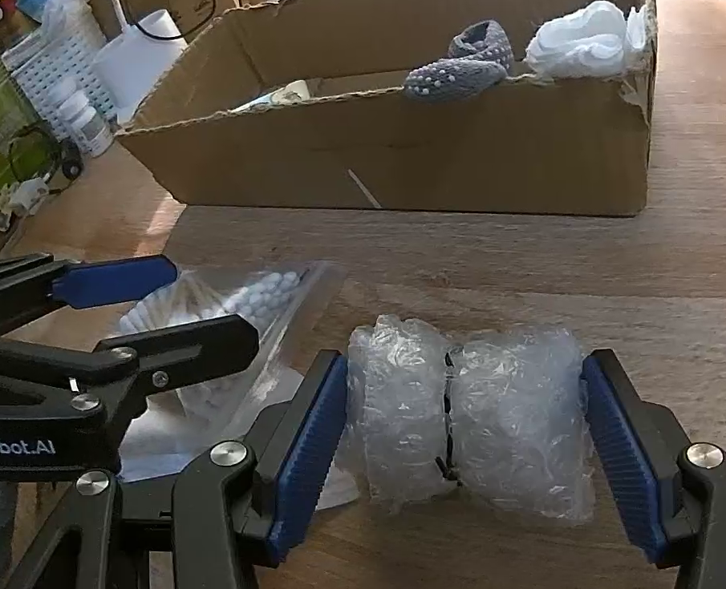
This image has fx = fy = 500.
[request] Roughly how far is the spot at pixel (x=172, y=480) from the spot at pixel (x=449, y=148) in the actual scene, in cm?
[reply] about 13.1 cm
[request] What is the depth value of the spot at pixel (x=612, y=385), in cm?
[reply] about 9.3 cm
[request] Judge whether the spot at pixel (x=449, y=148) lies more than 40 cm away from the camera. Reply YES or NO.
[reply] NO
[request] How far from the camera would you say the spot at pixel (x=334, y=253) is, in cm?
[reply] about 21.3 cm
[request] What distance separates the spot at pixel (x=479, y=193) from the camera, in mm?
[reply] about 179 mm
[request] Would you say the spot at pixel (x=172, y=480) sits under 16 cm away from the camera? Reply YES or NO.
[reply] YES
